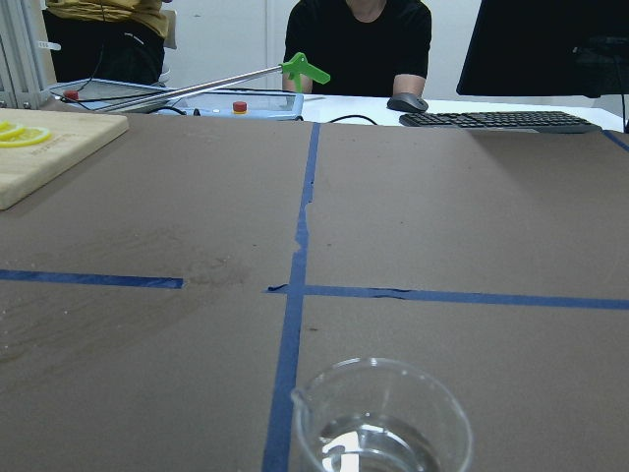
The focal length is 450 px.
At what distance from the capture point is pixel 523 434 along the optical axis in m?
0.197

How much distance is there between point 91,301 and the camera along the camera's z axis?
0.868ft

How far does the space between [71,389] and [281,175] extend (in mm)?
290

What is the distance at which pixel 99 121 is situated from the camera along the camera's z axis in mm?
533

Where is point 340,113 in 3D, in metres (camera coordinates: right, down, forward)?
(0.061, -0.295, 1.110)

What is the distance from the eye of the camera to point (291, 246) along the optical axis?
0.332 meters

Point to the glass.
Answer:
[378, 428]

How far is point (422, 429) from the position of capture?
19.8 centimetres

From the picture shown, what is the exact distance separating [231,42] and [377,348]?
2.418 meters

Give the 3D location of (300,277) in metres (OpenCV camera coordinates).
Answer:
(-0.010, 0.028, 0.296)

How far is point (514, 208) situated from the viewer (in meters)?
0.408

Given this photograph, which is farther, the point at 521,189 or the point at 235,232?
the point at 521,189

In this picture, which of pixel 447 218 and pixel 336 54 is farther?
pixel 336 54

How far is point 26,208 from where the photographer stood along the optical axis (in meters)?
0.364

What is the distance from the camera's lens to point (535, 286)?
11.78 inches

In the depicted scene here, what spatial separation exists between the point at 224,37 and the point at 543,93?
6.576ft

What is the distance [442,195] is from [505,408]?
0.250 meters

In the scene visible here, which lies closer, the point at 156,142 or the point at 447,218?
the point at 447,218
